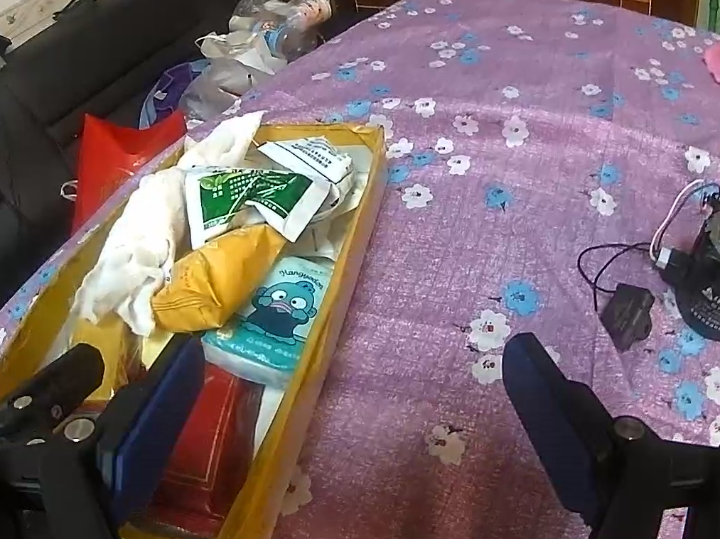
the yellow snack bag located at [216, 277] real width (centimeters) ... 3.4
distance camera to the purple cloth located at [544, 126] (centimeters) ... 32.6
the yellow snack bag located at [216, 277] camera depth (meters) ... 0.191
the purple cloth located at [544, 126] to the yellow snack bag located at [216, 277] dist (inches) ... 10.8
